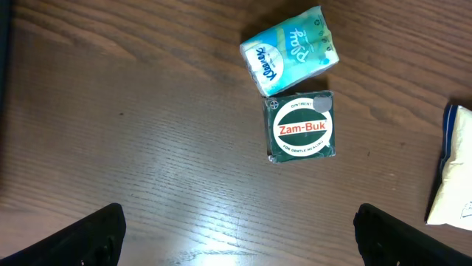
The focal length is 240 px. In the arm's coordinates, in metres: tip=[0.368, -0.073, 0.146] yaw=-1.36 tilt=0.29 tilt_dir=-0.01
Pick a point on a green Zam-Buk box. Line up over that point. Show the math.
Green Zam-Buk box: pixel (299, 114)
Spot straight below the gripper: (227, 140)
Gap right in the picture ≈ 0.066 m
Gap up in the picture ≈ 0.029 m
Picture right, in the arm's axes = (cos(yaw), sin(yaw)) = (cos(-1.36), sin(-1.36)) = (0.209, -0.978)
Picture up, in the arm's axes = (-sin(yaw), cos(yaw)) = (0.978, 0.209)
Move = gap right · picture right + gap up · picture up = 0.066 · (0.209, -0.978) + 0.029 · (0.978, 0.209) = (0.042, -0.058) m
Target = tip + move = (0.368, -0.073) + (0.042, -0.058) = (0.410, -0.131) m
Distance to move = √(0.042² + (-0.058)²) = 0.072 m
Lined up before moving (within 0.02 m)? 0.072 ≥ 0.02, so no
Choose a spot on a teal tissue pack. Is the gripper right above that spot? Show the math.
Teal tissue pack: pixel (289, 52)
Spot straight below the gripper: (227, 140)
Gap right in the picture ≈ 0.051 m
Gap up in the picture ≈ 0.082 m
Picture right, in the arm's axes = (cos(yaw), sin(yaw)) = (cos(-1.36), sin(-1.36)) = (0.209, -0.978)
Picture up, in the arm's axes = (-sin(yaw), cos(yaw)) = (0.978, 0.209)
Move = gap right · picture right + gap up · picture up = 0.051 · (0.209, -0.978) + 0.082 · (0.978, 0.209) = (0.091, -0.033) m
Target = tip + move = (0.368, -0.073) + (0.091, -0.033) = (0.459, -0.106) m
Distance to move = √(0.091² + (-0.033)²) = 0.097 m
Lined up (within 0.02 m)? 0.097 ≥ 0.02, so no
